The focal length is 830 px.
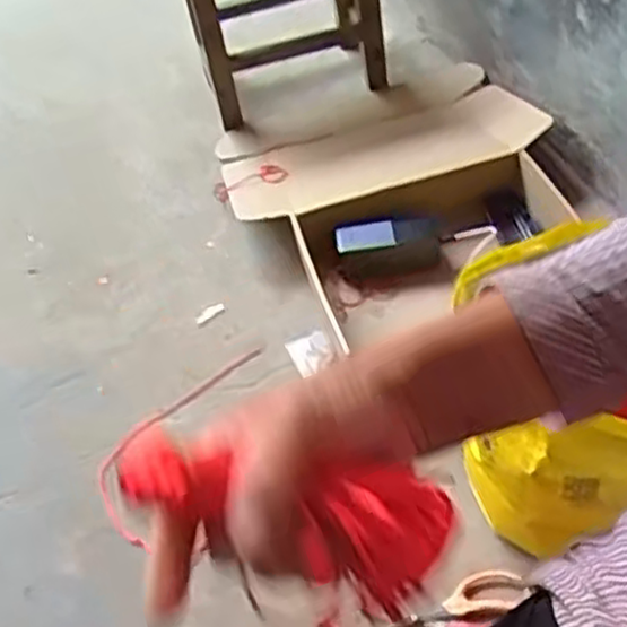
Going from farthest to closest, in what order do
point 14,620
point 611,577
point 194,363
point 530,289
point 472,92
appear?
1. point 472,92
2. point 194,363
3. point 14,620
4. point 530,289
5. point 611,577

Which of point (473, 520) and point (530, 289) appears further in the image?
point (473, 520)

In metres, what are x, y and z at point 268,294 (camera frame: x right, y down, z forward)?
(-0.056, -0.024, 1.031)

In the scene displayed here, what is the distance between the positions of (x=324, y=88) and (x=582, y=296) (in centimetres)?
91.6

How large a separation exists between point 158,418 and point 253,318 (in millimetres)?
164

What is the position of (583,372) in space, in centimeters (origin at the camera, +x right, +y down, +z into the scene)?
(13.9, 3.0, 42.1)

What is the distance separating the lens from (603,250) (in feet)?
1.379

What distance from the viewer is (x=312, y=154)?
1.182 m

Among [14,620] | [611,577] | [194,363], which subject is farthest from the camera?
[194,363]

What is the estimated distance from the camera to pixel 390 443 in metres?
0.398

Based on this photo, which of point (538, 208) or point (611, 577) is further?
point (538, 208)

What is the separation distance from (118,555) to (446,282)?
1.582ft

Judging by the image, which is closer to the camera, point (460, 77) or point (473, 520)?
point (473, 520)

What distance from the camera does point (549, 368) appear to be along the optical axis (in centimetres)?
41.9

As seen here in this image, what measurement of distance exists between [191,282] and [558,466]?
585 millimetres

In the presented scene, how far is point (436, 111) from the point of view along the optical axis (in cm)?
121.8

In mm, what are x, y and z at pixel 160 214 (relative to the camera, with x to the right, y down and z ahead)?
(-229, -150, 1250)

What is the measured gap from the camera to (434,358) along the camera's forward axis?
39.9cm

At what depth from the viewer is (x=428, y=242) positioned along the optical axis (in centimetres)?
102.3

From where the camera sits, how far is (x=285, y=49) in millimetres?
1171

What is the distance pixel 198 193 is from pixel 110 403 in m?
0.406

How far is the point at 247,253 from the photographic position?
112.2 cm

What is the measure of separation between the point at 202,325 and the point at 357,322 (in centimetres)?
19.1
